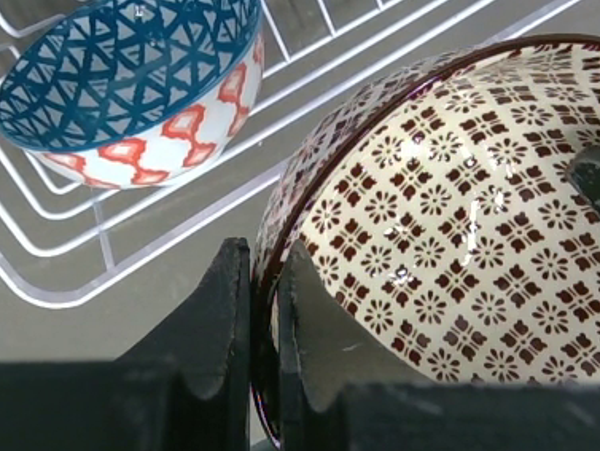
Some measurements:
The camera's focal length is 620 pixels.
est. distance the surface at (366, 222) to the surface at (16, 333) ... 0.259 m
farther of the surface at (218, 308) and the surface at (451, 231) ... the surface at (451, 231)
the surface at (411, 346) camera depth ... 0.186 m
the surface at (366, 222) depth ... 0.178 m
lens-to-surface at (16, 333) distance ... 0.352 m
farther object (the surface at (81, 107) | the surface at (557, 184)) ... the surface at (81, 107)
